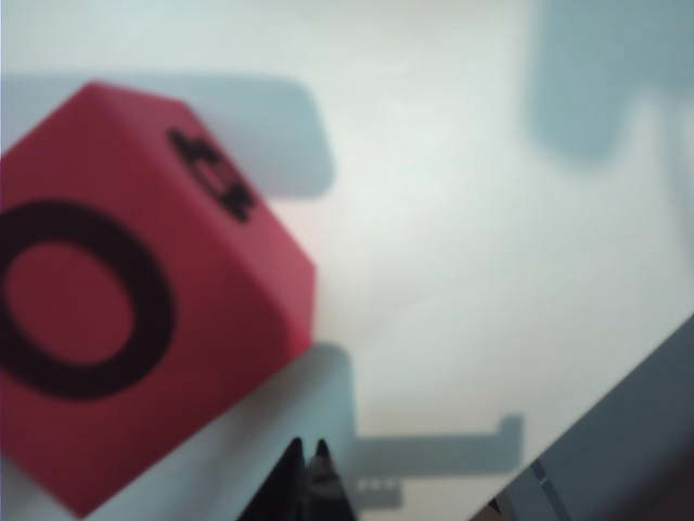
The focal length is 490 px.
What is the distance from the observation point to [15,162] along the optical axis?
0.240ft

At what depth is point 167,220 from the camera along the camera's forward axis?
0.077 m

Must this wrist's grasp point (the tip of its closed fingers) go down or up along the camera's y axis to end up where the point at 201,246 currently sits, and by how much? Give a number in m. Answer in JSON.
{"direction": "up", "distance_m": 0.040}

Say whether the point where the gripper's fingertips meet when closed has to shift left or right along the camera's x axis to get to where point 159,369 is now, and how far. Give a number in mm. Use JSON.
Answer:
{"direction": "left", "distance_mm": 23}

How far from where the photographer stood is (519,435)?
6.15 inches

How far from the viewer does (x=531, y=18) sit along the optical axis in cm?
12.8

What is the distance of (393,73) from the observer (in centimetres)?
12.8

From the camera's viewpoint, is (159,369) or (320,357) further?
(320,357)

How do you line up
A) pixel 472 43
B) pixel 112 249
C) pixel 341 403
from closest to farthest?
pixel 112 249 < pixel 472 43 < pixel 341 403

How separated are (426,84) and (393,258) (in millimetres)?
48

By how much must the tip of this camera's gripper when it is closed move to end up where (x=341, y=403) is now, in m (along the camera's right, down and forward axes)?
(0.005, 0.005, 0.054)

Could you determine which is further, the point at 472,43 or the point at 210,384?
the point at 472,43

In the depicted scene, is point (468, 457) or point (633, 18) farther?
point (468, 457)

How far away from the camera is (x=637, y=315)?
5.90 inches

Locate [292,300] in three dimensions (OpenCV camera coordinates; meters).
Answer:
(-0.012, 0.007, 0.089)

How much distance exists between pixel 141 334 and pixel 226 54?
0.254ft

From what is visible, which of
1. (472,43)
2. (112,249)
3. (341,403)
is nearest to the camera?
(112,249)

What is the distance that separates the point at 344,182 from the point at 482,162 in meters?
0.038

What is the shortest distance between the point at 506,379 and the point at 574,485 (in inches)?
13.67

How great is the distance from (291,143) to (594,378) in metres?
0.116

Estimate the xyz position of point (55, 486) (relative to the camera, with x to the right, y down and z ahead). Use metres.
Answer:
(-0.052, 0.039, 0.085)

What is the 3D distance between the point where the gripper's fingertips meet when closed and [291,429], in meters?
0.057

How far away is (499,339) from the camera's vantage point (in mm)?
148

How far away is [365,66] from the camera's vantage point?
127mm

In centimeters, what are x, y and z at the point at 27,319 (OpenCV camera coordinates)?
(-5.2, 0.9, 7.8)

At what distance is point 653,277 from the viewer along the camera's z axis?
0.484 ft
